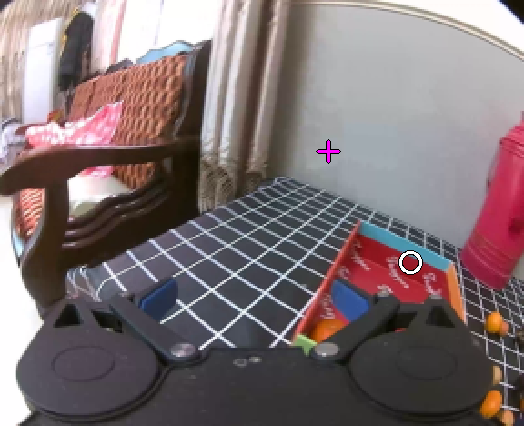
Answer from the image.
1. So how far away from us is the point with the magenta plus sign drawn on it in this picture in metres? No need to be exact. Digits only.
0.60
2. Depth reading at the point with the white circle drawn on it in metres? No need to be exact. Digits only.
0.31
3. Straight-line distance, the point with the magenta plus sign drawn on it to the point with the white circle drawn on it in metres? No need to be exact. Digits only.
0.38
